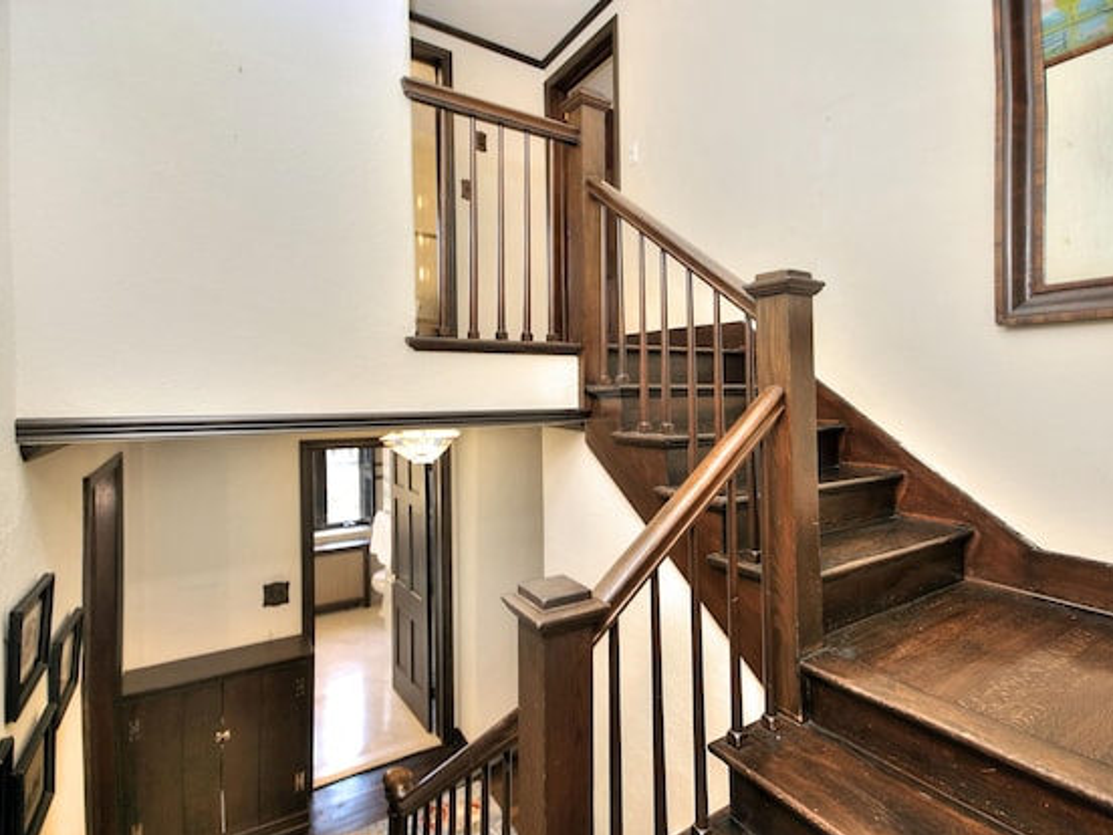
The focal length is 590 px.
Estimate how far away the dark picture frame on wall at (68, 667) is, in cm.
193.6
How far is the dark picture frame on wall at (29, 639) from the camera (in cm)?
147.9
